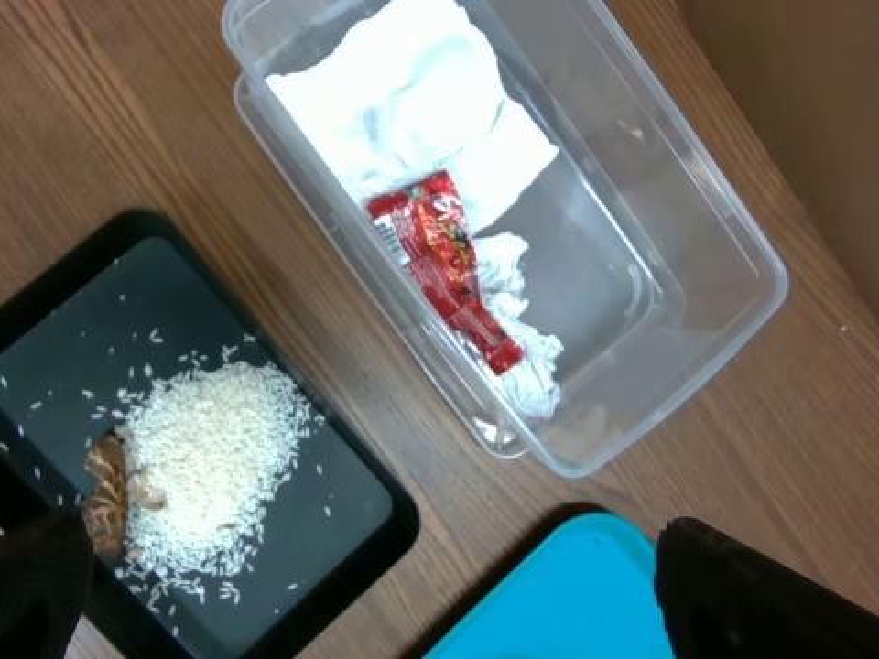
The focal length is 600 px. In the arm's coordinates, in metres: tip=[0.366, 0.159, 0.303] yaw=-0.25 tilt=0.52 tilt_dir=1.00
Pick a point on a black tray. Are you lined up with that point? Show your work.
Black tray: at (65, 341)
Where the gripper would land: (292, 398)
Error right in the picture ≈ -0.144 m
Error up in the picture ≈ 0.035 m
Picture right, in the arm's axes = (cos(yaw), sin(yaw)) = (cos(-0.25), sin(-0.25)) = (0.969, -0.247)
Picture up, in the arm's axes = (-sin(yaw), cos(yaw)) = (0.247, 0.969)
Move = error right * picture right + error up * picture up = -0.144 * (0.969, -0.247) + 0.035 * (0.247, 0.969) = (-0.131, 0.069) m
Target = tip + move = (0.366, 0.159) + (-0.131, 0.069) = (0.235, 0.228) m
Distance to move = sqrt((-0.131)^2 + 0.069^2) = 0.148 m
Lined up (within 0.02 m)? 0.148 >= 0.02, so no
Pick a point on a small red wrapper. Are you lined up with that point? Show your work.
Small red wrapper: at (418, 216)
Where the gripper would land: (292, 398)
Error right in the picture ≈ 0.075 m
Error up in the picture ≈ 0.118 m
Picture right, in the arm's axes = (cos(yaw), sin(yaw)) = (cos(-0.25), sin(-0.25)) = (0.969, -0.247)
Picture up, in the arm's axes = (-sin(yaw), cos(yaw)) = (0.247, 0.969)
Move = error right * picture right + error up * picture up = 0.075 * (0.969, -0.247) + 0.118 * (0.247, 0.969) = (0.102, 0.096) m
Target = tip + move = (0.366, 0.159) + (0.102, 0.096) = (0.468, 0.255) m
Distance to move = sqrt(0.102^2 + 0.096^2) = 0.140 m
Lined up (within 0.02 m)? 0.140 >= 0.02, so no
